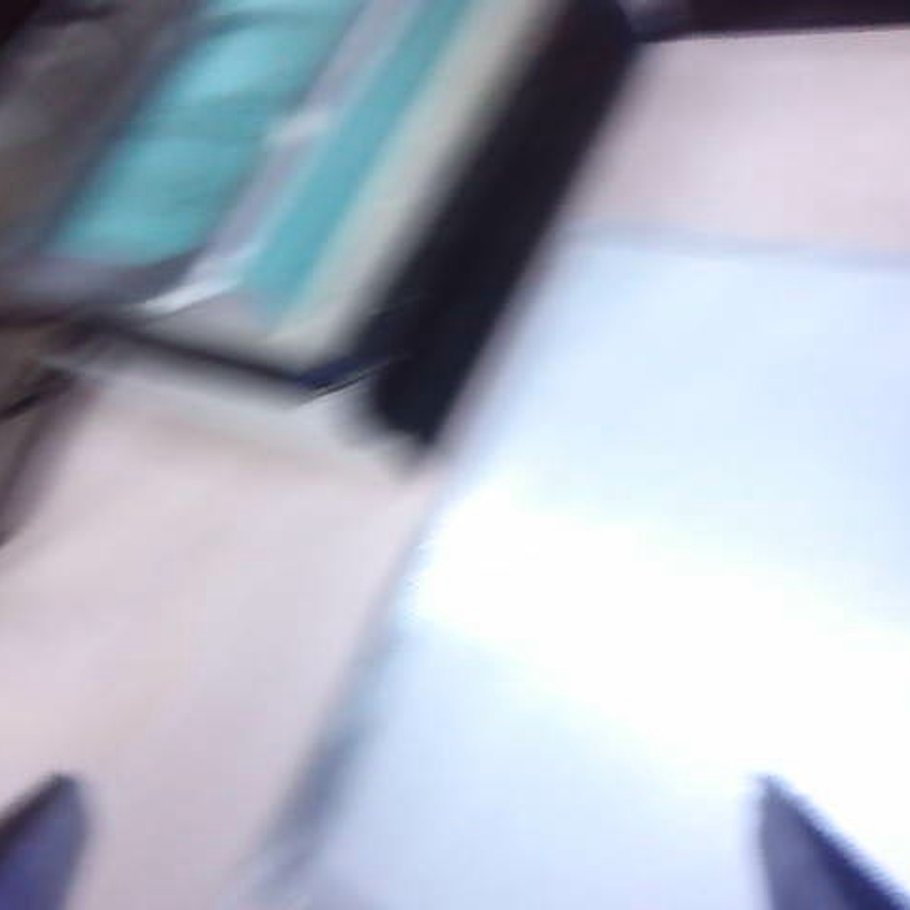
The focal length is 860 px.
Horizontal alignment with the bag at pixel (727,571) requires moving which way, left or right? right
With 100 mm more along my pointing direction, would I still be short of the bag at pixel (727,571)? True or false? True
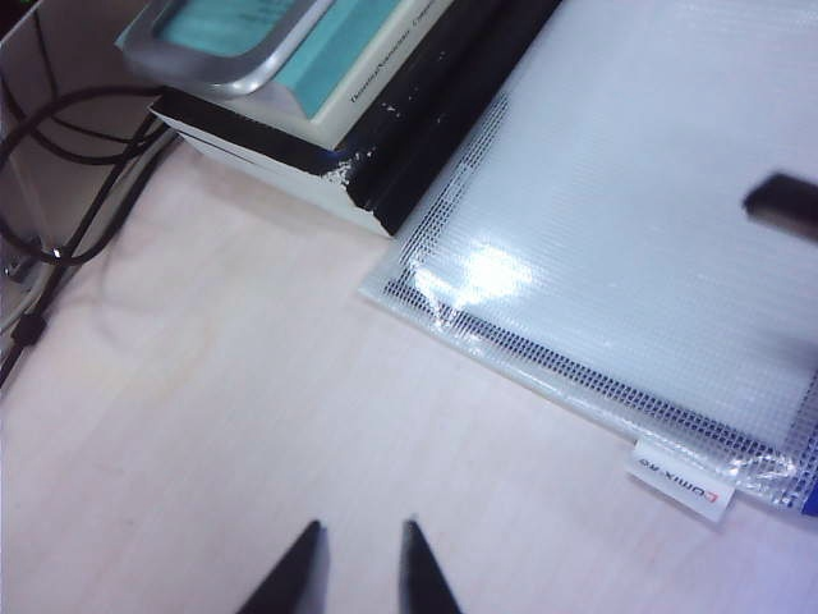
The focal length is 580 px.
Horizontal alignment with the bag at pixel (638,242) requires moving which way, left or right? right
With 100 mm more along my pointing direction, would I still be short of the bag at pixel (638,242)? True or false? True
